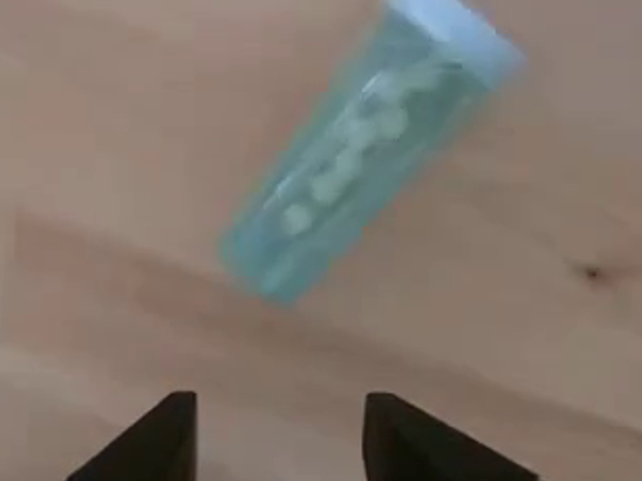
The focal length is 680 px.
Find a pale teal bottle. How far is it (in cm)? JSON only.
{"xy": [433, 59], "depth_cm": 13.9}
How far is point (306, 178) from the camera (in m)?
0.153
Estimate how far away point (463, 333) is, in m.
0.157
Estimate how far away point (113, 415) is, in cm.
18.1
